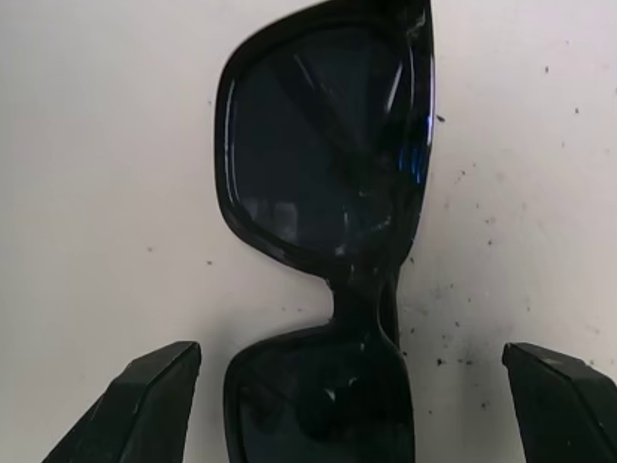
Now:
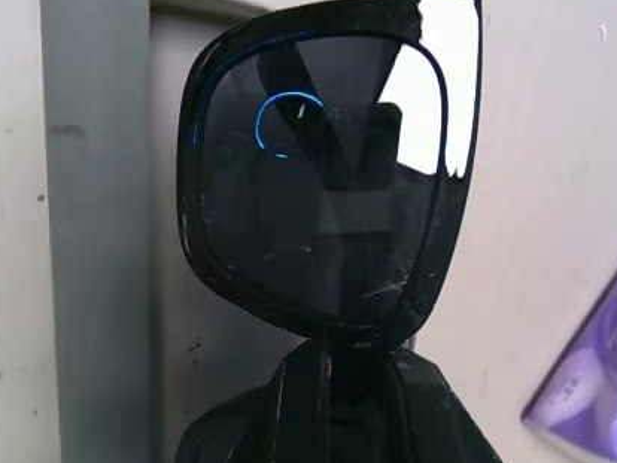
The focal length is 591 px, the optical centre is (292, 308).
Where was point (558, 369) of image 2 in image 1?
out of view
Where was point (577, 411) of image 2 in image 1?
out of view
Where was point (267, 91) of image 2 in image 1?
moved
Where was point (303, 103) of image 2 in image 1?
moved
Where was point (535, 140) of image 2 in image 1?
out of view
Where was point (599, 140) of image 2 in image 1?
out of view
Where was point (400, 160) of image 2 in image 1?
out of view
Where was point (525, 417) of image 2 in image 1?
out of view
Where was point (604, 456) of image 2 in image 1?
out of view
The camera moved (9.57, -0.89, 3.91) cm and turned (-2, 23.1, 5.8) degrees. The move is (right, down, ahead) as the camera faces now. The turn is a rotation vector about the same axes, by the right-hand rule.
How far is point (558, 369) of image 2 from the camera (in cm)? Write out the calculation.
Match in image 1: out of view, so can't triangulate
Depth by eye ≈ 24.8 cm
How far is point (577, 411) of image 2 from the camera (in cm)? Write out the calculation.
Match in image 1: out of view, so can't triangulate
Depth by eye ≈ 23.1 cm
